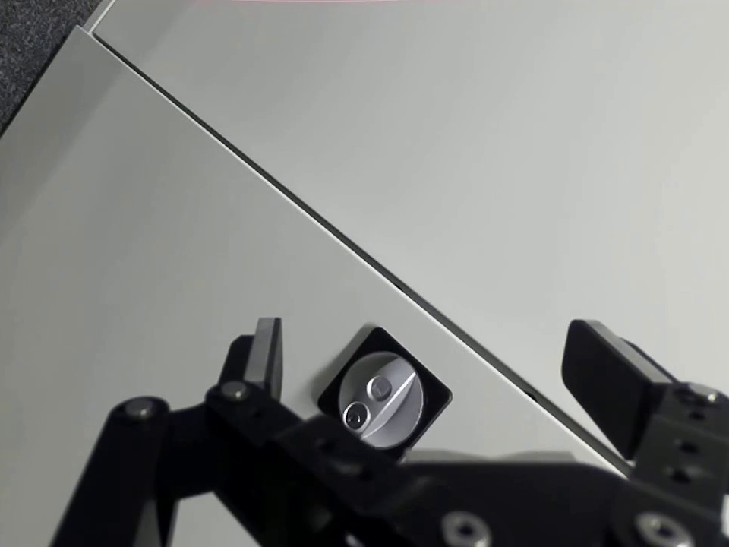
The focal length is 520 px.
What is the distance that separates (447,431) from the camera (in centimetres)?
38.3

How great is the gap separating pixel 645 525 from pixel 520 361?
0.34 metres

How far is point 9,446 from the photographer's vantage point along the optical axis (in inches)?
25.05

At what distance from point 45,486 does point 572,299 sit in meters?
0.60

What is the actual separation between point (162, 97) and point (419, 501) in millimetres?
758

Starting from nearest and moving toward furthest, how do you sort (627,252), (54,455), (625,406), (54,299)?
1. (625,406)
2. (627,252)
3. (54,455)
4. (54,299)

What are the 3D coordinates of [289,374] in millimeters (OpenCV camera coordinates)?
(-67, 91, 462)

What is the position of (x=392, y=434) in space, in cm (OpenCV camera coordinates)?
(2.1, 12.1, 39.5)

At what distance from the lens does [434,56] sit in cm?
54.3

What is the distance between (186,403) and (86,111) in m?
0.58

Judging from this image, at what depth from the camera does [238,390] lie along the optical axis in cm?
11.3

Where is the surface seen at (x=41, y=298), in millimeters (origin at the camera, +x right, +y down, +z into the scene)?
(-461, 36, 705)

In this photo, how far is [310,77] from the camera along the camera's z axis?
622 millimetres

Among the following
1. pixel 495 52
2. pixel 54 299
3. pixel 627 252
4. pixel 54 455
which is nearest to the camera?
pixel 627 252

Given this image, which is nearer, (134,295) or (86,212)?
(134,295)

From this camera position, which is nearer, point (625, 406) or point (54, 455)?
point (625, 406)

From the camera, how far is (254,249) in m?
0.53

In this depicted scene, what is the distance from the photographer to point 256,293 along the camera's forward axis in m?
0.51

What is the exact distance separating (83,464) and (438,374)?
424mm

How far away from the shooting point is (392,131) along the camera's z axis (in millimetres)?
533

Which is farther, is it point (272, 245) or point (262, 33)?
point (262, 33)

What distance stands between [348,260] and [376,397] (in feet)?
0.43

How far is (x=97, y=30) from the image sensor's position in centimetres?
97.0
